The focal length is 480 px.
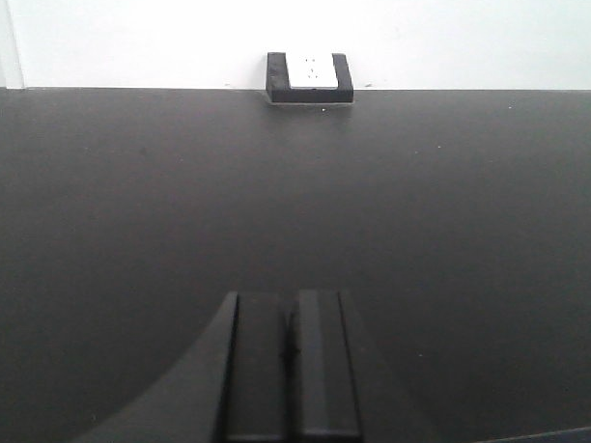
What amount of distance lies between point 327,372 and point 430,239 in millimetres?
392

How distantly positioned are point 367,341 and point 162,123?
65.6 cm

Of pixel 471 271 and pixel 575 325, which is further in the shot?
pixel 471 271

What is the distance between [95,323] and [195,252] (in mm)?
107

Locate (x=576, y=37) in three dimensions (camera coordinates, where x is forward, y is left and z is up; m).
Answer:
(0.946, -0.554, 0.365)

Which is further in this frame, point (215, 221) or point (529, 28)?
point (529, 28)

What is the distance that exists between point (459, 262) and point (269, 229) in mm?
174

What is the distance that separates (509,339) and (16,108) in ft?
2.377

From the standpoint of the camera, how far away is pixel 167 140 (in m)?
0.641

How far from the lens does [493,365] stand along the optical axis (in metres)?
0.326

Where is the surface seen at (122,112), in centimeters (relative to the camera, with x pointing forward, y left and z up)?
(72.9, 26.6, 16.8)

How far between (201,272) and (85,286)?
0.088 metres

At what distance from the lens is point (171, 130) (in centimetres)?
67.5

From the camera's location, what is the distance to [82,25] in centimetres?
77.8

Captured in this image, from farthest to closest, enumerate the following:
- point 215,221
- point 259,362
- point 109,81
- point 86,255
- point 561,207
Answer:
point 109,81 → point 561,207 → point 215,221 → point 86,255 → point 259,362

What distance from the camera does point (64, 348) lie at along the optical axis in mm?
314

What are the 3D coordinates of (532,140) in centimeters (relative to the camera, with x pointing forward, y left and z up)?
(72.1, -35.4, 12.2)

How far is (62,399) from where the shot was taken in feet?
0.922

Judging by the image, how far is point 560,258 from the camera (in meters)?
0.445

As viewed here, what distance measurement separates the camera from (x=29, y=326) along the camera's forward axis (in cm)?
32.9

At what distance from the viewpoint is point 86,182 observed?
0.521 m

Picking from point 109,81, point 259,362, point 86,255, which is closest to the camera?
point 259,362

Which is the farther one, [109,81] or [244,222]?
[109,81]
